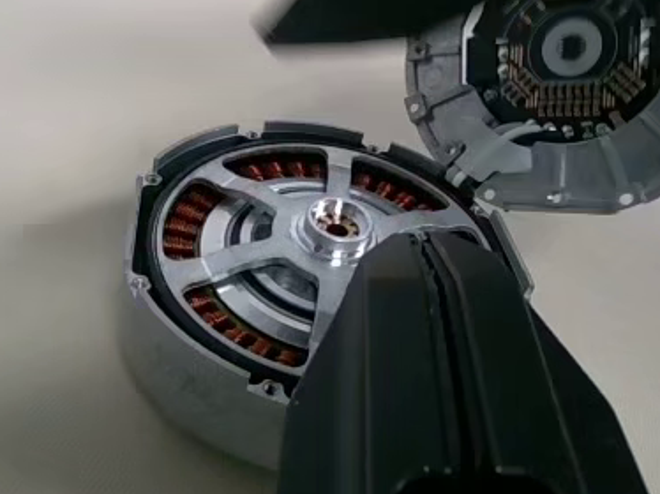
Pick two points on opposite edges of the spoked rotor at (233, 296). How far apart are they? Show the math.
Actual span ≈ 7.8 cm
Opposite edges: (135, 380), (400, 156)
Apparent span = √((400 − 135)² + (380 − 156)²) = 347 px
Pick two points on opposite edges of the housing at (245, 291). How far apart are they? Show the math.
Actual span ≈ 8.4 cm
Opposite edges: (129, 372), (431, 163)
Apparent span = √((431 − 129)² + (372 − 163)²) = 367 px
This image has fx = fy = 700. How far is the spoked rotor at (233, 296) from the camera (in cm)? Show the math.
Distance = focal length × actual span / apparent span = 700 × 7.8 / 347 = 15.7 cm
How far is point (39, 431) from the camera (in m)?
0.13
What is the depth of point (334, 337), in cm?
7.4
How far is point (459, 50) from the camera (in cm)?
15.9
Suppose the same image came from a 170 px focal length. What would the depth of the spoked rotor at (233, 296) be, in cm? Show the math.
Distance = focal length × actual span / apparent span = 170 × 7.8 / 347 = 3.8 cm
